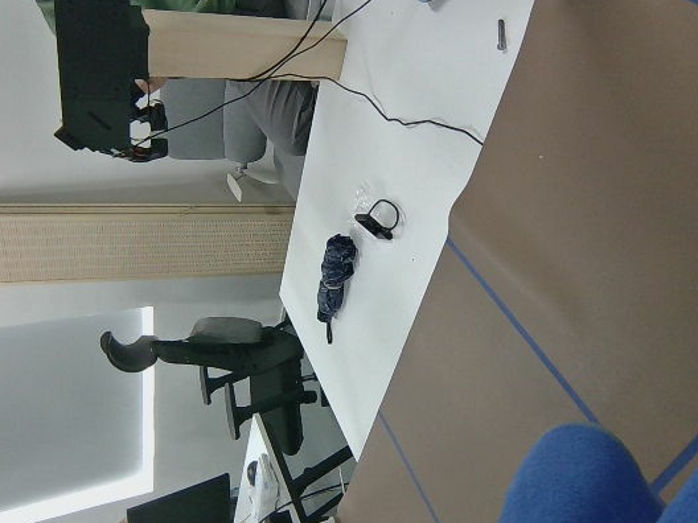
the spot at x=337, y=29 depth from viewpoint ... 1.30 metres.
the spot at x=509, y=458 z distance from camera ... 0.79 metres.
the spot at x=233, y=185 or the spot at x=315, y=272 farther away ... The spot at x=233, y=185.
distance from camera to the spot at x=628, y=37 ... 0.55 metres.
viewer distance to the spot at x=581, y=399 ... 0.67 metres.
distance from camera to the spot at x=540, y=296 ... 0.70 metres.
